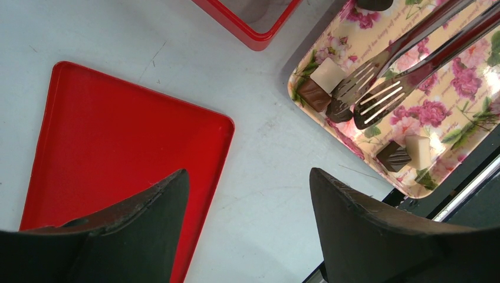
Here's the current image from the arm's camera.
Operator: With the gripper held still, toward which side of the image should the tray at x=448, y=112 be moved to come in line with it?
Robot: left
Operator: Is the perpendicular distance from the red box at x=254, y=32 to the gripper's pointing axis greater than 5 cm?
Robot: no
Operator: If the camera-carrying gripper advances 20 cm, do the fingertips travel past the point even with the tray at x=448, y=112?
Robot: yes
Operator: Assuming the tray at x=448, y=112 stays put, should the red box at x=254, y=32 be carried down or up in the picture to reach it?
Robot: down
